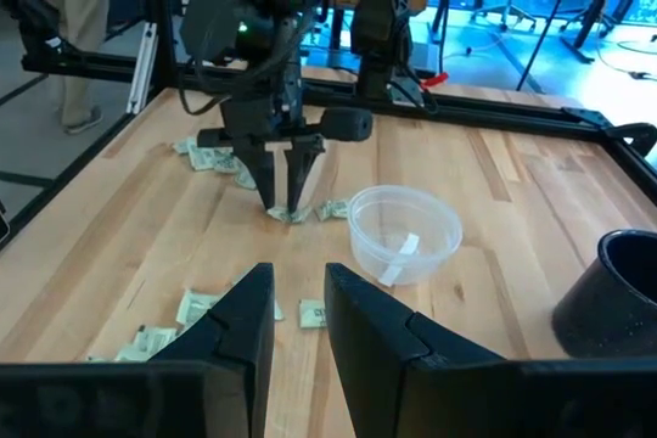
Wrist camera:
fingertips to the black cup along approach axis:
15 centimeters.
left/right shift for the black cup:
Right: 24 centimeters.
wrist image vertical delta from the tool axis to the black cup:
Down: 12 centimeters.
